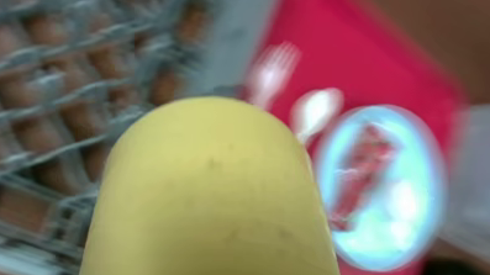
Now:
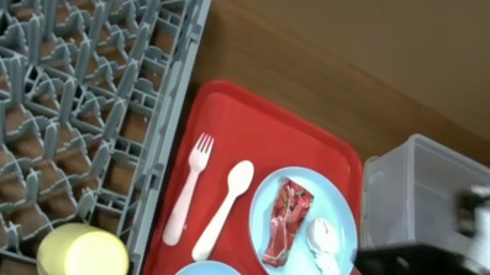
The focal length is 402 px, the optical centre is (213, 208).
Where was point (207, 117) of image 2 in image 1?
[290, 21]
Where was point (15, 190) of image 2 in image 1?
[24, 92]
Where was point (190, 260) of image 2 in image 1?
hidden
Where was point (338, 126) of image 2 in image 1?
[446, 57]
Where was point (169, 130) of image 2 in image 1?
[254, 33]
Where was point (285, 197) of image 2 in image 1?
[369, 145]
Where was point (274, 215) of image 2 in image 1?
[349, 165]
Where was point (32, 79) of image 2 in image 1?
out of view
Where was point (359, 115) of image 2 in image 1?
[474, 45]
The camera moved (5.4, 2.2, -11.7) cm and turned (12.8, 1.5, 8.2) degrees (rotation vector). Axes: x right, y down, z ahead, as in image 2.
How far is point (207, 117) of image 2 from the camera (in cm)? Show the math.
Same point in image 1: (290, 21)
Lens distortion: small
Without the rotation = (290, 21) rotated by (-12.8, -1.5, -8.2) degrees = (255, 114)
Shift in x = 255 − 207 = 48 px
Pixels from centre = 255 − 213 = 42 px
Depth = (focal length × move right − pixels from centre × move ahead) ÷ shift = (402 × 5.4 − 42 × (-11.7)) ÷ 48 = (2170.8 − (-491.4)) ÷ 48 = 2662.2 ÷ 48 = 55.5 cm
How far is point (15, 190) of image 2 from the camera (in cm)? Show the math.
Same point in image 1: (24, 92)
Lens distortion: small
Without the rotation = (24, 92) rotated by (-12.8, -1.5, -8.2) degrees = (9, 212)
Shift in y = 212 − 190 = 22 px
Pixels from centre = 212 − 208 = 4 px
Depth = (focal length × move down − pixels from centre × move ahead) ÷ shift = (402 × 2.2 − 4 × (-11.7)) ÷ 22 = (884.4 − (-46.8)) ÷ 22 = 931.2 ÷ 22 = 42.3 cm
